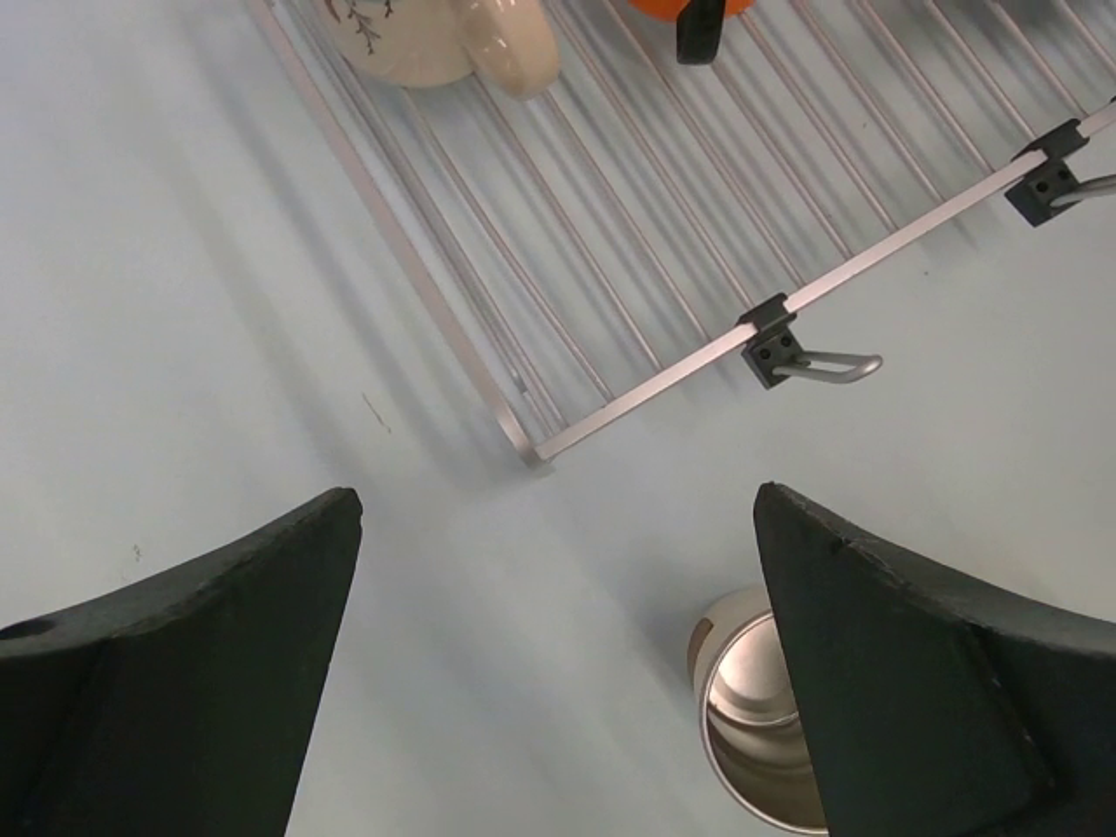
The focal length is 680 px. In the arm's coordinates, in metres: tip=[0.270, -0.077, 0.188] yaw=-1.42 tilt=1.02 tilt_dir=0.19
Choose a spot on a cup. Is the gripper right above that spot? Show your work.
Cup: pixel (401, 42)
Going straight down, the gripper lands at: (588, 510)
Error right in the picture: about -0.069 m
Error up in the picture: about 0.187 m
Picture right, in the arm's axes = (cos(yaw), sin(yaw)) = (cos(-1.42), sin(-1.42)) = (0.150, -0.989)
Picture up, in the arm's axes = (-sin(yaw), cos(yaw)) = (0.989, 0.150)
Move = error right * picture right + error up * picture up = -0.069 * (0.150, -0.989) + 0.187 * (0.989, 0.150) = (0.175, 0.096) m
New position = tip + move = (0.270, -0.077) + (0.175, 0.096) = (0.445, 0.019) m
Distance to move = sqrt(0.175^2 + 0.096^2) = 0.200 m
Lined up (within 0.02 m)? 0.200 >= 0.02, so no
